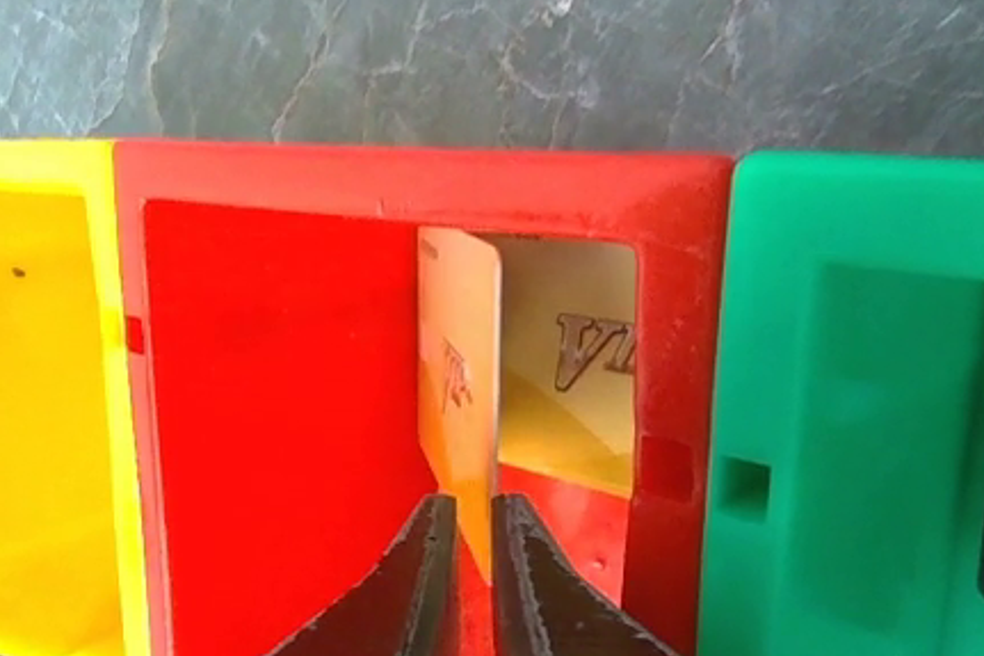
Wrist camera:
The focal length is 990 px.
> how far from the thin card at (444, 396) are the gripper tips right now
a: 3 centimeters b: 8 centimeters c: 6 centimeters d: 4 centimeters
c: 6 centimeters
